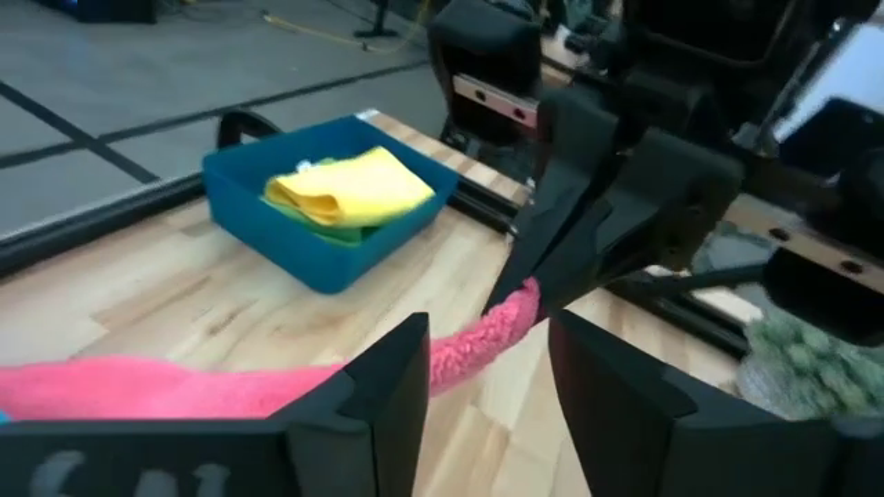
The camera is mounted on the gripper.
I need to know whether the soft yellow microfiber towel at pixel [357, 192] is less than 90 centimetres from the hand's fingertips. (Y/N)
Answer: Y.
